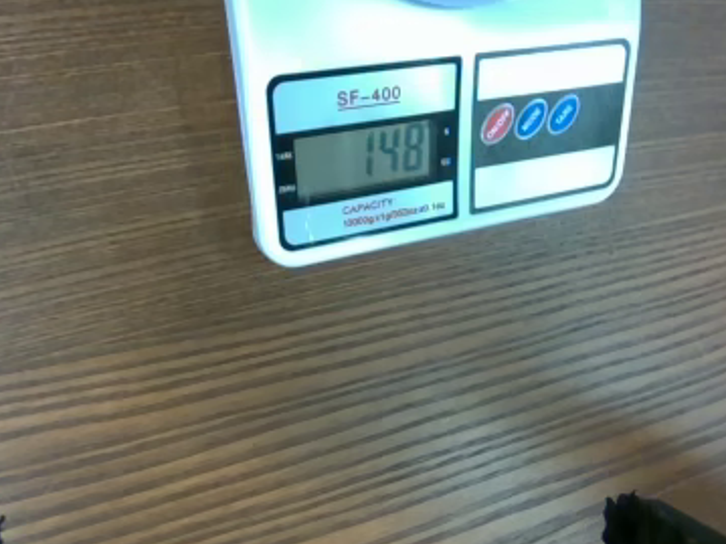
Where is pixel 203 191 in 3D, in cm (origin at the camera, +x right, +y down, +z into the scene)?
(-5.2, -2.6, 21.3)

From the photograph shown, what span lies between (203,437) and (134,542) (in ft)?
0.151

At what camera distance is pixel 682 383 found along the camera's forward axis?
0.336m

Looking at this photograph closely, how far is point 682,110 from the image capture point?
11.60 inches

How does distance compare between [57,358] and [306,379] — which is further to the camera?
[306,379]

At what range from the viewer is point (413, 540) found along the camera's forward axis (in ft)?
0.935

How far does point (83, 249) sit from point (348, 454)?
12.9cm

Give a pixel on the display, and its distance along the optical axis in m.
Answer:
[367,150], 0.215 m

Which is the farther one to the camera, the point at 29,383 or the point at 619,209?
the point at 619,209

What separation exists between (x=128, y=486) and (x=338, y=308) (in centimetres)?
9.8

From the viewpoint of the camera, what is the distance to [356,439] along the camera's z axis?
0.853 feet

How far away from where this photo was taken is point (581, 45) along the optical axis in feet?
0.782

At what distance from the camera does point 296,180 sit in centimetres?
20.7

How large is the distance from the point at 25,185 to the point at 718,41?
0.284 metres

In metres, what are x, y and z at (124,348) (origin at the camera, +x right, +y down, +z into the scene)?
(-0.079, 0.026, 0.213)

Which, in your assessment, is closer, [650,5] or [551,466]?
[650,5]

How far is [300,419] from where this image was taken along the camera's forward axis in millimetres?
247

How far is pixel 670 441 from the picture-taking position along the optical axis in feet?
1.124
